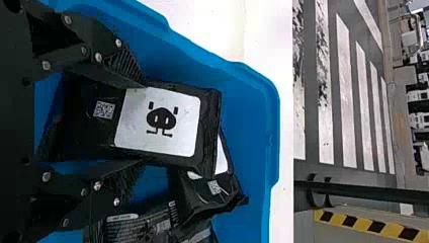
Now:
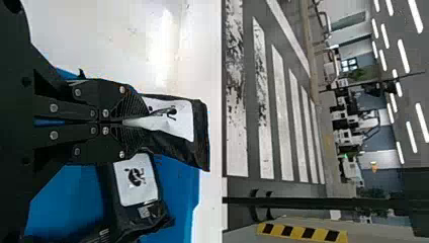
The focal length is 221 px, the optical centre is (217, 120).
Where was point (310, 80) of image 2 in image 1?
[382, 54]
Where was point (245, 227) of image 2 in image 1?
[301, 211]
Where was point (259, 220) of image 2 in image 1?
[316, 206]
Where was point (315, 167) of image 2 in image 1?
[383, 154]
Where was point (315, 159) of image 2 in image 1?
[383, 145]
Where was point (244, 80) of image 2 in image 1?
[303, 55]
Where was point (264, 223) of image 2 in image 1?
[322, 210]
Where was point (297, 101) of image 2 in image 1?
[365, 79]
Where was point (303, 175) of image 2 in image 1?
[368, 163]
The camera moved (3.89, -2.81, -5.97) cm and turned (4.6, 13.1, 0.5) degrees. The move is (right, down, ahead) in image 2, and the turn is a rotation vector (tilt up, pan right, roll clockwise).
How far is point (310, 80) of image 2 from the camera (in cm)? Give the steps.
In image 1: (382, 54)
Lens distortion: small
Without the rotation = (382, 54) rotated by (-4.6, -13.1, -0.5) degrees = (311, 79)
Parallax in x = 311 - 310 = 1 px, too small to triangulate
Estimated depth ~ 625.5 cm
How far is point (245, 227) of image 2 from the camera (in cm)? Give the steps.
In image 1: (301, 211)
Lens distortion: small
Without the rotation = (301, 211) rotated by (-4.6, -13.1, -0.5) degrees = (250, 226)
Parallax in x = 250 - 245 = 5 px, too small to triangulate
Estimated depth ~ 201.3 cm
